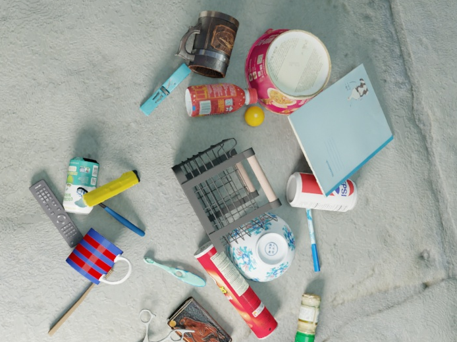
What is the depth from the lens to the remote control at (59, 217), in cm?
112.0
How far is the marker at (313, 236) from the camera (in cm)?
125.1
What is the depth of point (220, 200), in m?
1.028
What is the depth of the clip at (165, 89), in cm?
117.3
